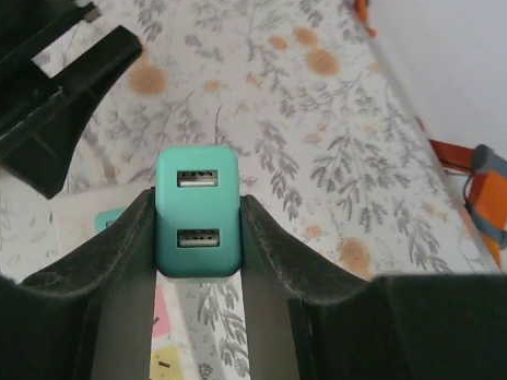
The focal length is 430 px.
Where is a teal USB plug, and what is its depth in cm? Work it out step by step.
Location: (197, 187)
Endpoints: (198, 146), (198, 277)
Size in the image = 277 - 146 = 131 px
Physical size: about 3.9 cm
Depth = focal length * physical size / size in the image = 430 * 3.9 / 131 = 12.8 cm
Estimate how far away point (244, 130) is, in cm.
43.0
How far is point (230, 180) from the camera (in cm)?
13.0
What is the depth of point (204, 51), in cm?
47.3
